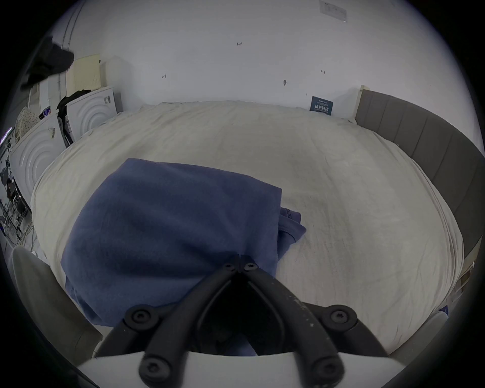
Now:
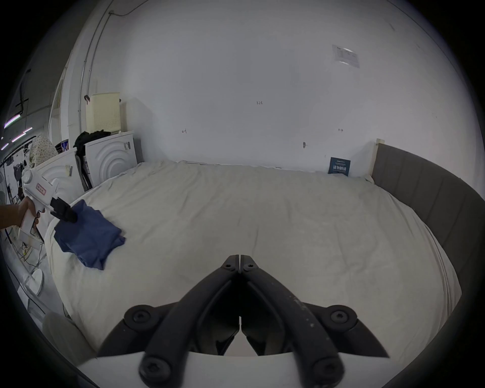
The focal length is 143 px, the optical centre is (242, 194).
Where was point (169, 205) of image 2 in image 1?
[143, 124]
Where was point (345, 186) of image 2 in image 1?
[324, 117]
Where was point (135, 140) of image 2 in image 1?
[115, 94]
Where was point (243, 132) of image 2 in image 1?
[223, 70]
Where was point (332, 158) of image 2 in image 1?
[313, 97]
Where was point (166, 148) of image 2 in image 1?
[146, 95]
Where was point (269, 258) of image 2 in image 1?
[233, 139]
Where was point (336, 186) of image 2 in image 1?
[315, 116]
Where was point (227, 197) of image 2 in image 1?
[200, 112]
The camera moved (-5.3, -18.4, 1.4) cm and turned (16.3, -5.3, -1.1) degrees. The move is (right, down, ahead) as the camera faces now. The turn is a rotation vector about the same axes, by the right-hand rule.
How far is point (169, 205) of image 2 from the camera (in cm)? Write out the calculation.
Match in image 1: (143, 124)
Lens distortion: too large to triangulate
Depth ≈ 49.2 cm
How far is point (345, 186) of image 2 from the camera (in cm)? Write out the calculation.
Match in image 1: (324, 117)
Lens distortion: too large to triangulate
Depth ≈ 67.9 cm
